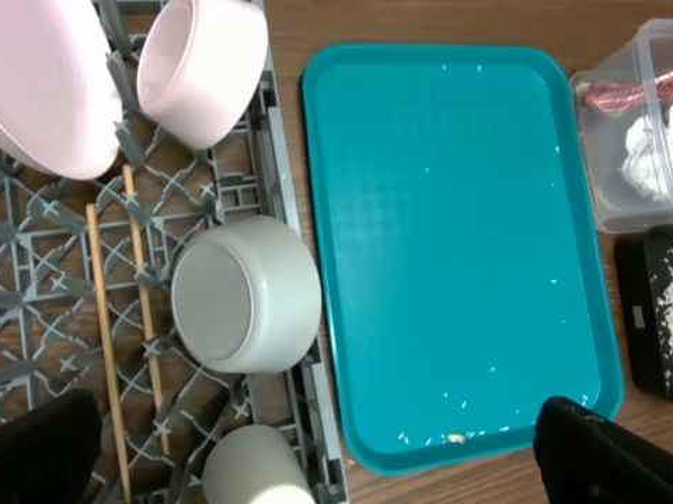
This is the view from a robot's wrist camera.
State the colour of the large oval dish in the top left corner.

The dish is pale pink.

Is the point at column 157, row 419 nearer the camera than the teal tray at column 445, row 240 is? Return a boolean.

true

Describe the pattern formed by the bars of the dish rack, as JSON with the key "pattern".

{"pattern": "criss-cross lattice"}

What's the z-distance of the point at column 39, row 359 from the camera? Measure in centimeters.

34.8

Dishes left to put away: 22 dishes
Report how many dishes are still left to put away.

22 dishes

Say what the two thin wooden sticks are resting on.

the grey dish rack

